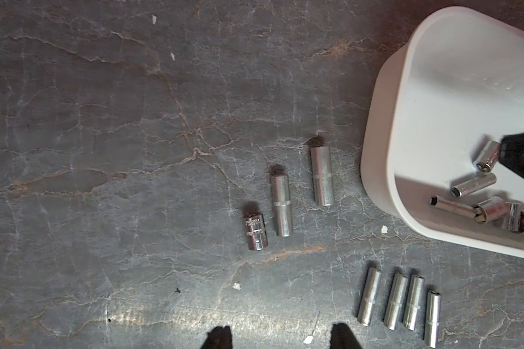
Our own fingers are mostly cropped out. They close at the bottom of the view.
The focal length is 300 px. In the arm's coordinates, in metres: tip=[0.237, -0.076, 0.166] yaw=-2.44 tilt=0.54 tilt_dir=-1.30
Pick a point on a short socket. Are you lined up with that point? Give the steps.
Short socket: pixel (254, 222)
Spot straight below the gripper: (233, 237)
Gap right in the picture ≈ 0.015 m
Gap up in the picture ≈ 0.012 m
Picture right, in the arm's axes = (cos(yaw), sin(yaw)) = (cos(-2.44), sin(-2.44)) = (-0.764, -0.645)
Picture up, in the arm's axes = (-sin(yaw), cos(yaw)) = (0.645, -0.764)
Move = gap right × picture right + gap up × picture up = 0.015 × (-0.764, -0.645) + 0.012 × (0.645, -0.764) = (-0.004, -0.019) m
Goal = tip + move = (0.237, -0.076) + (-0.004, -0.019) = (0.233, -0.095) m
Length of the move = √((-0.004)² + (-0.019)²) = 0.019 m
Lined up (within 0.02 m)? 0.019 < 0.02, so yes
